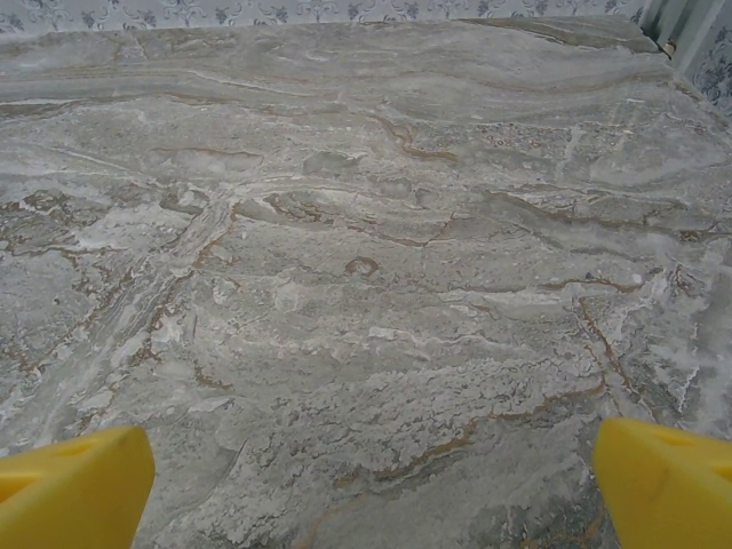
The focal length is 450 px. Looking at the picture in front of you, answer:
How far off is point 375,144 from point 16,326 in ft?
0.652

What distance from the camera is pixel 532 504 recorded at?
0.144 metres

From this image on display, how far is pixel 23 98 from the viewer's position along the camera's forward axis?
11.86 inches

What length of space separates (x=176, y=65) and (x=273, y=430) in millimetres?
290

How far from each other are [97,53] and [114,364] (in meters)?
0.286

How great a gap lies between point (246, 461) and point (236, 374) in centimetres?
3.4

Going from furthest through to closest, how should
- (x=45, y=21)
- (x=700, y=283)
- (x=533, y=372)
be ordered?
(x=45, y=21)
(x=700, y=283)
(x=533, y=372)

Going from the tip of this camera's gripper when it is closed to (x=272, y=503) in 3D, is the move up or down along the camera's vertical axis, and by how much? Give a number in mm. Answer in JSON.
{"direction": "down", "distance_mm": 39}

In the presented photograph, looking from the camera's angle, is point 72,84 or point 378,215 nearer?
point 378,215

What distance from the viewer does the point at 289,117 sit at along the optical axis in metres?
0.284

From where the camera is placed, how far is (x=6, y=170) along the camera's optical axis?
0.831ft

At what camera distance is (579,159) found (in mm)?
254

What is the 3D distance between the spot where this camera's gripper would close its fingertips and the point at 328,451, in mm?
69

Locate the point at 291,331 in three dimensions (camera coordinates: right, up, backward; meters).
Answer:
(-0.032, -0.023, -0.186)

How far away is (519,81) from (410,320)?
0.214 meters

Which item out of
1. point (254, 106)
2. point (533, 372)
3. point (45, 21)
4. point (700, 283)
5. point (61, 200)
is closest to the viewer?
point (533, 372)

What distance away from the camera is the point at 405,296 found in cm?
19.6

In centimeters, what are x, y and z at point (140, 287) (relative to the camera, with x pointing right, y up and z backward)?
(-10.3, -0.6, -20.0)

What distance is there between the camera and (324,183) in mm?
243

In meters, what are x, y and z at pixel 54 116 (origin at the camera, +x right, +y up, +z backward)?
(-0.204, 0.104, -0.288)

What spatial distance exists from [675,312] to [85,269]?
0.870 ft

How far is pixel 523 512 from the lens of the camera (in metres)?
0.142

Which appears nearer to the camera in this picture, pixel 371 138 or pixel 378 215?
pixel 378 215

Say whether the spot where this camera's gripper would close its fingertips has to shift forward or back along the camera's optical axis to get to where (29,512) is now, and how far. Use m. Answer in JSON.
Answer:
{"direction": "back", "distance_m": 0.030}

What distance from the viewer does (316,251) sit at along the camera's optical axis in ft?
0.699

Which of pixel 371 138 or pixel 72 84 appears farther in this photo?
pixel 72 84

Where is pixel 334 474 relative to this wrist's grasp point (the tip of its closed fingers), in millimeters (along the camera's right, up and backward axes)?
(-12, -32, -57)
